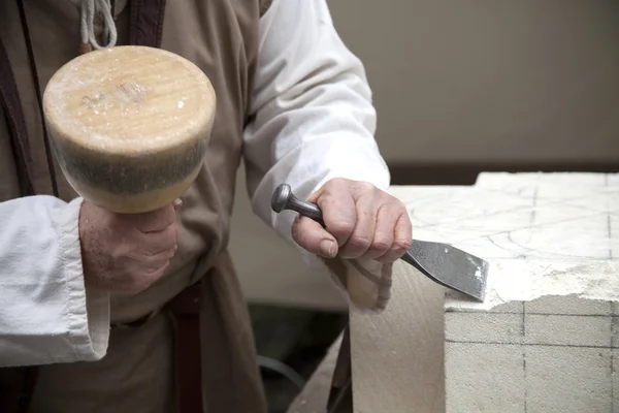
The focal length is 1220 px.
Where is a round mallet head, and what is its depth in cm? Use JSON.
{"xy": [130, 125], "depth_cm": 95.3}
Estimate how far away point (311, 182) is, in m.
1.31
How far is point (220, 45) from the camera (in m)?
1.31
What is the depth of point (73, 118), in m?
0.96
